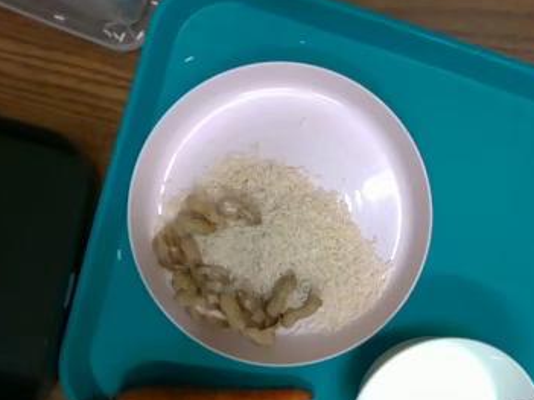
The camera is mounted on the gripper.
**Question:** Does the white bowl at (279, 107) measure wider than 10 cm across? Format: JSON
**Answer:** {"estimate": true}

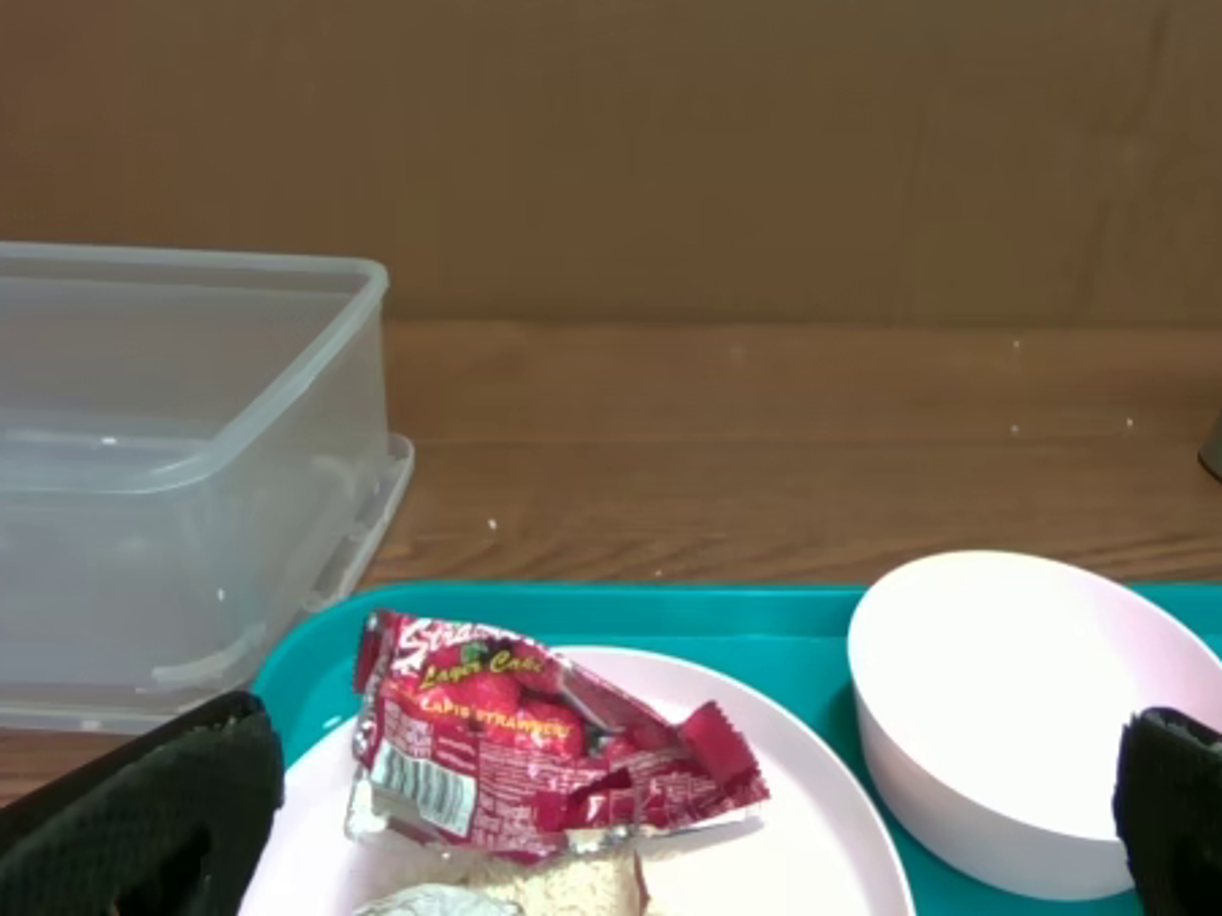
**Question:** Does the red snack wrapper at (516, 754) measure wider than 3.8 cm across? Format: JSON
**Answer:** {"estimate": true}

